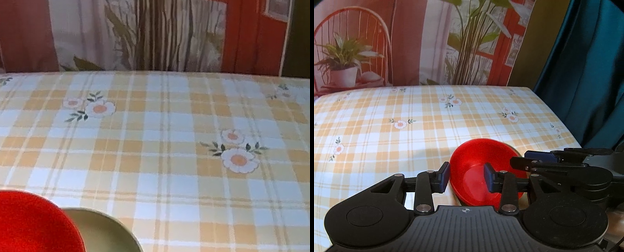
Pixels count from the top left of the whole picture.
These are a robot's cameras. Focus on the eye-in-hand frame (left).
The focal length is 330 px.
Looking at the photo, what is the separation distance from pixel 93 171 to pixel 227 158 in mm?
140

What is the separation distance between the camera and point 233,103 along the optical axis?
440 millimetres

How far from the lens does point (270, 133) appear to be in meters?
0.391

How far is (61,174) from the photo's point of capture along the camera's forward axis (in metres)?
0.322

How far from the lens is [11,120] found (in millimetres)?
395

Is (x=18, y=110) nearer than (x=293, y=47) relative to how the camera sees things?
Yes

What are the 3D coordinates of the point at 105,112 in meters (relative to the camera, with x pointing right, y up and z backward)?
(-0.059, 0.016, -0.410)

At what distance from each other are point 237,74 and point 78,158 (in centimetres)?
29.5

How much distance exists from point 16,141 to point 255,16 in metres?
0.405

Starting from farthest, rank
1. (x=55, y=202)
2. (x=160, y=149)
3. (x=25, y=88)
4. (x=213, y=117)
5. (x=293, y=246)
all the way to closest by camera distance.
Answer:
(x=25, y=88) > (x=213, y=117) > (x=160, y=149) > (x=55, y=202) > (x=293, y=246)

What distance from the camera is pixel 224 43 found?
1.770 ft

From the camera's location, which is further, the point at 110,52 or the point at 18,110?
the point at 110,52

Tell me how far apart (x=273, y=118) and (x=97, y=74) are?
0.256 meters

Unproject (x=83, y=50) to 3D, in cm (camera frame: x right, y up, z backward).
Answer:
(-12.0, 13.3, -57.7)

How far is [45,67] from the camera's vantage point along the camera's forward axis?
1.970ft

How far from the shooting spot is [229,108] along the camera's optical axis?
429 mm

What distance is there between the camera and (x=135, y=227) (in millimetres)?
275
